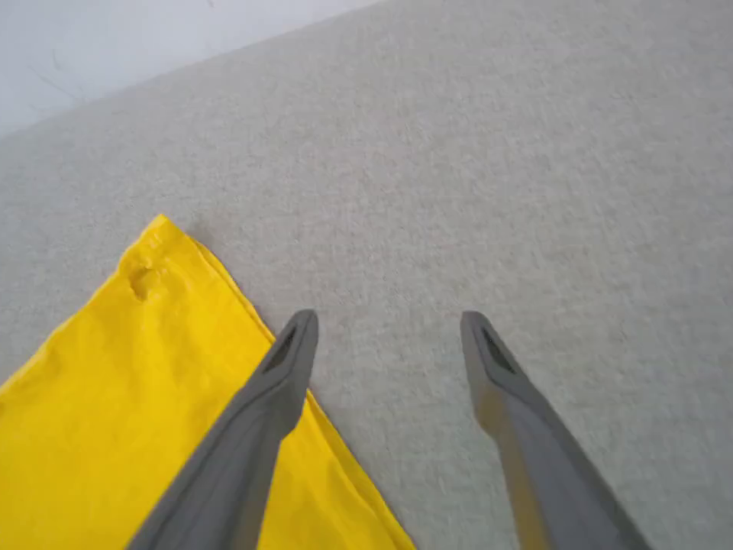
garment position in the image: column 94, row 398
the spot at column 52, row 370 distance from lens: 21.3 cm
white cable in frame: no
